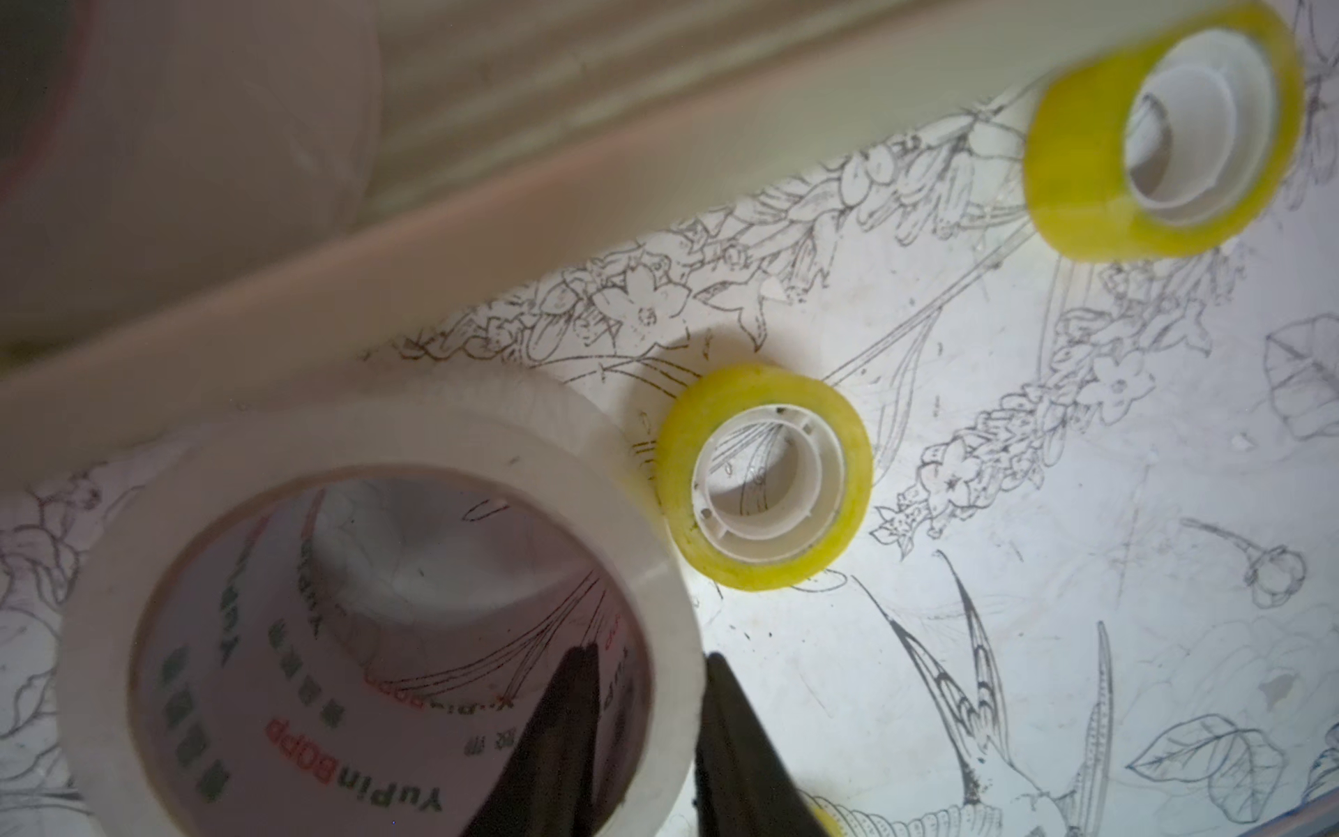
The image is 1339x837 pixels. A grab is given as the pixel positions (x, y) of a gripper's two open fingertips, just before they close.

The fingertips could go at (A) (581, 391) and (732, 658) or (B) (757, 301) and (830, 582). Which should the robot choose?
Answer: B

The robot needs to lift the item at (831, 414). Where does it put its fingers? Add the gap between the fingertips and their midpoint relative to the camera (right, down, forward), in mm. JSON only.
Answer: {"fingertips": [[654, 583], [858, 354]], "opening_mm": 74, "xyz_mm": [27, 14, 117]}

